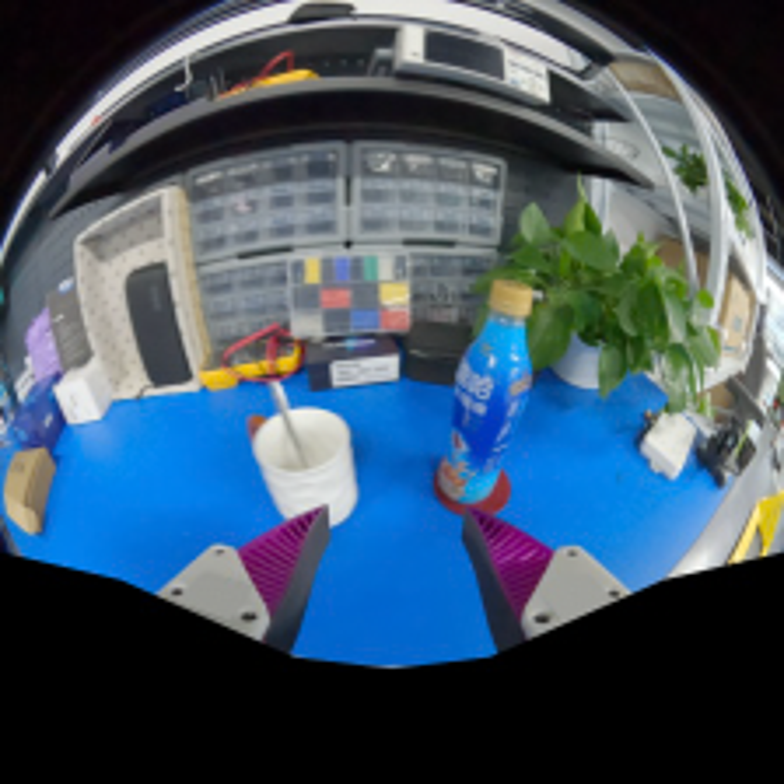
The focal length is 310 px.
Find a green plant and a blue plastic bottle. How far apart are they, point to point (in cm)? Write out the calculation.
Green plant: at (642, 313), depth ≈ 27.4 cm
Blue plastic bottle: at (495, 376), depth ≈ 20.0 cm
Offset in the image plane ≈ 25.6 cm
Depth offset = 27.4 - 20.0 = 7.4 cm
Straight-line distance = √(offset in the image plane² + depth offset²) = √(25.6² + 7.4²) = 26.6 cm
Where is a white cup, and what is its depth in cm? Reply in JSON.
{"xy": [330, 477], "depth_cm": 23.6}
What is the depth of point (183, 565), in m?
0.21
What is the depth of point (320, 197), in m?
0.41
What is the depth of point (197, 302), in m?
0.43
